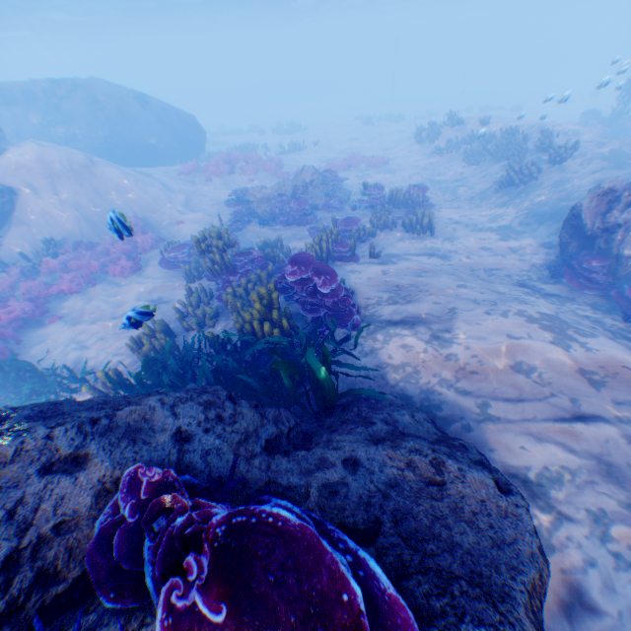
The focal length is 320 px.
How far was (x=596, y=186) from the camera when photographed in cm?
831

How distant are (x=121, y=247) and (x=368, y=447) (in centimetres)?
1429

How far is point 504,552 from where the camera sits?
91.7 inches

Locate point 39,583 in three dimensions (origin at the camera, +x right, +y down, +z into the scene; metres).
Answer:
(-1.75, 1.70, 2.01)

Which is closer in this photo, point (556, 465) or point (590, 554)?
point (590, 554)

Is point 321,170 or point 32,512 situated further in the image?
point 321,170

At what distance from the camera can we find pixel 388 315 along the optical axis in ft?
22.0

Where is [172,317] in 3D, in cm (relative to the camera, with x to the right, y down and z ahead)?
(-430, 7, 946)

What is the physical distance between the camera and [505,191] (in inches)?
563

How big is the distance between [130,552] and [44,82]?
30954 mm

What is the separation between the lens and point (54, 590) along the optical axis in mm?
2031

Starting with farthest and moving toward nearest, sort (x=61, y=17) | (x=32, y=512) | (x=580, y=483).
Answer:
1. (x=61, y=17)
2. (x=580, y=483)
3. (x=32, y=512)

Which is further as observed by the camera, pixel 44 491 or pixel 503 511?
pixel 503 511

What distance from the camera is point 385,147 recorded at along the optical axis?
1029 inches

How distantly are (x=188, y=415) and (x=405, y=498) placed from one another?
7.22 ft

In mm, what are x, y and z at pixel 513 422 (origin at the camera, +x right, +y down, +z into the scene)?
(2656, 1437, 4238)

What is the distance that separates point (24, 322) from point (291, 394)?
33.5 ft

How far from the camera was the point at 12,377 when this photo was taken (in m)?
7.43

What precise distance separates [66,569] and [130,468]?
0.66 metres

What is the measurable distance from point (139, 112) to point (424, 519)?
2892 cm

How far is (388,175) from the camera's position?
779 inches

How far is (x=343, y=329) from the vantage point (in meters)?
6.58

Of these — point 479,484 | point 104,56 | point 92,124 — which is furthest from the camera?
point 104,56
